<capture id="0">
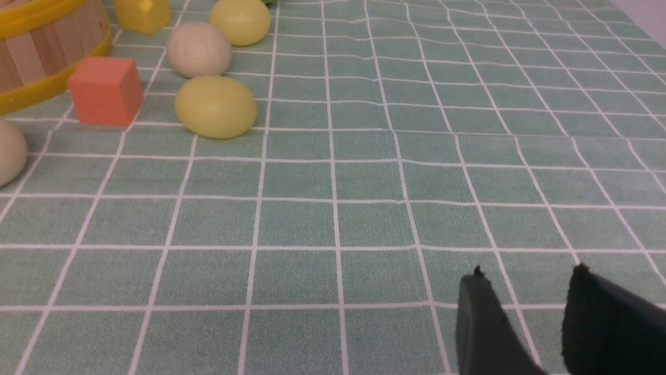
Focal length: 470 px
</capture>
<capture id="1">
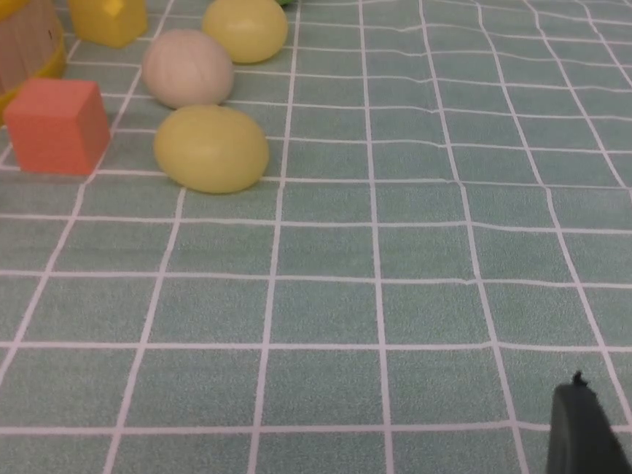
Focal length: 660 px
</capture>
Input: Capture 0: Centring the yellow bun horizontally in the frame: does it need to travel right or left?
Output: right
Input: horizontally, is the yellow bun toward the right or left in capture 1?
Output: left
